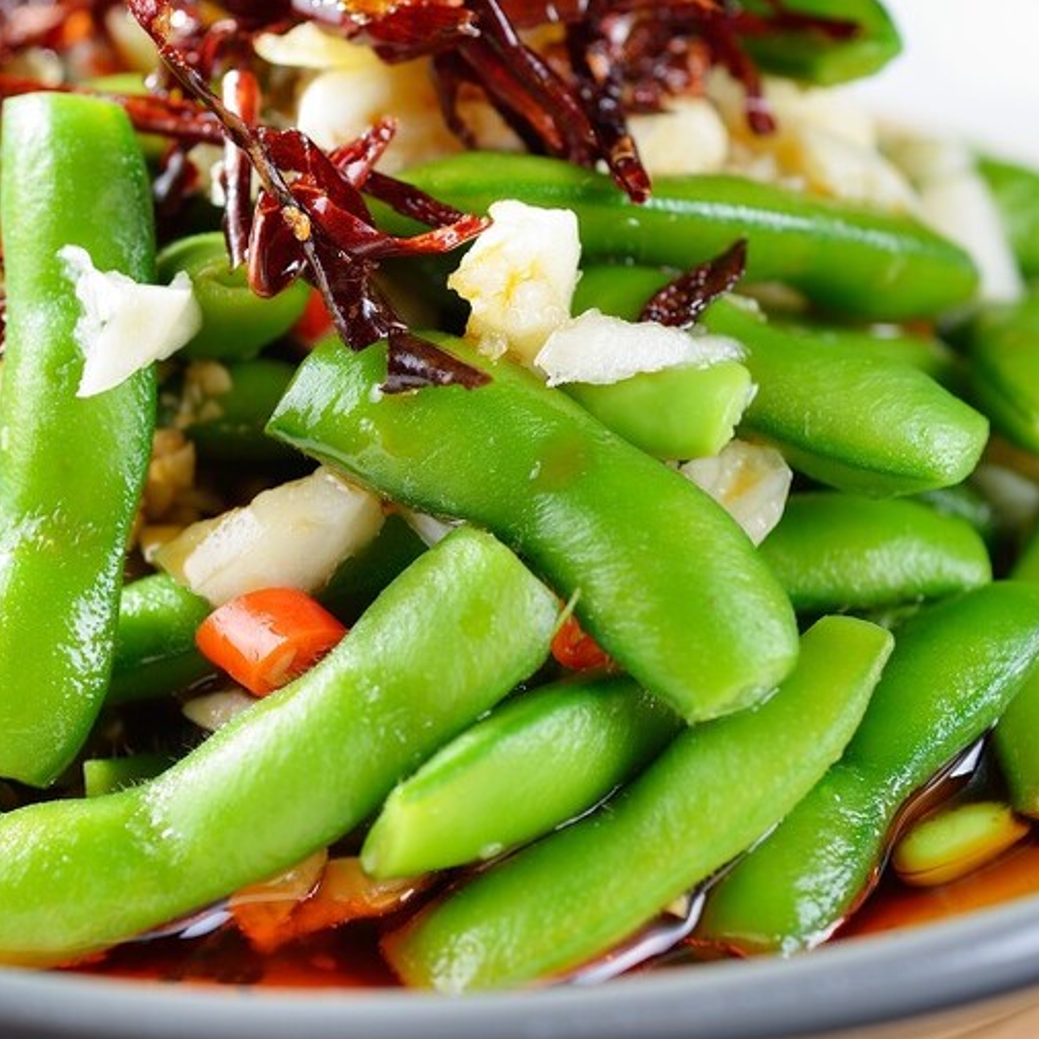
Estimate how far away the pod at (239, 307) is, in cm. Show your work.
Edge pixels: (158, 257), (309, 297)
Real size ≈ 1.4 cm
Size in the image = √((309 − 158)² + (297 − 257)²) = 156 px
Focal length ≈ 3760 px
Distance from the camera = focal length × real size / size in the image = 3760 × 1.4 / 156 = 33.7 cm
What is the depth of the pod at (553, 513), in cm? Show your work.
Edge pixels: (319, 345), (791, 670)
Real size ≈ 4.6 cm
Size in the image = √((791 − 319)² + (670 − 345)²) = 573 px
Distance from the camera = focal length × real size / size in the image = 3760 × 4.6 / 573 = 30.2 cm
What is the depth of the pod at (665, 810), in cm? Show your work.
Edge pixels: (413, 987), (891, 637)
Real size ≈ 4.7 cm
Size in the image = √((891 − 413)² + (987 − 637)²) = 592 px
Distance from the camera = focal length × real size / size in the image = 3760 × 4.7 / 592 = 29.9 cm
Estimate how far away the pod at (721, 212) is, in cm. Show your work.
Edge pixels: (407, 171), (980, 295)
Real size ≈ 5.2 cm
Size in the image = √((980 − 407)² + (295 − 171)²) = 586 px
Distance from the camera = focal length × real size / size in the image = 3760 × 5.2 / 586 = 33.4 cm
